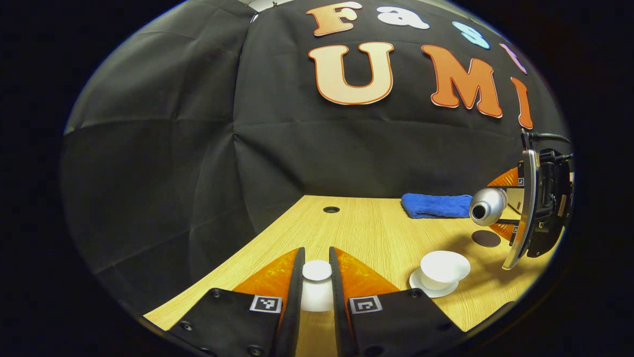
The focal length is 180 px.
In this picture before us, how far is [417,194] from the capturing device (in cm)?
57.0

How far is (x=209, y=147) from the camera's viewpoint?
1.532 feet

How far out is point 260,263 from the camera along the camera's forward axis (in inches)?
10.57

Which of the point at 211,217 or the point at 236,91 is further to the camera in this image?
the point at 236,91

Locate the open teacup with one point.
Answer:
(443, 267)

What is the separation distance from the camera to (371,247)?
337 mm

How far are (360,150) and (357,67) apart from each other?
0.356m

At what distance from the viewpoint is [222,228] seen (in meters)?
0.517

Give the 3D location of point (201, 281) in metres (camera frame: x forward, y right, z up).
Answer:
(0.184, -0.192, -0.196)

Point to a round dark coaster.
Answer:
[486,238]

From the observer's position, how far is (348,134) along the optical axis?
57.8cm

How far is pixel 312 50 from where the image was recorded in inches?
19.36

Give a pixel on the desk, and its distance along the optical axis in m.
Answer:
[367, 235], 0.392 m

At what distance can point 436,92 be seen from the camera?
1.344 feet

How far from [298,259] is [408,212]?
1.570 feet

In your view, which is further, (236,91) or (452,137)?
(236,91)

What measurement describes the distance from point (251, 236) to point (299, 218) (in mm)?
355

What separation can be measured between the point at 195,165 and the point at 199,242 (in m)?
0.269

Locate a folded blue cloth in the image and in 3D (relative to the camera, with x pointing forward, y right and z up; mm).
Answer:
[436, 205], at (459, 398, -103)

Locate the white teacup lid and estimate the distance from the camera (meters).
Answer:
(317, 286), 0.089 meters

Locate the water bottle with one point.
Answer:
(487, 206)

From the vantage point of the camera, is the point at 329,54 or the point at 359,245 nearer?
the point at 359,245

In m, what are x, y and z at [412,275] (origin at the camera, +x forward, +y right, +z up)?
(0.207, 0.162, -0.185)
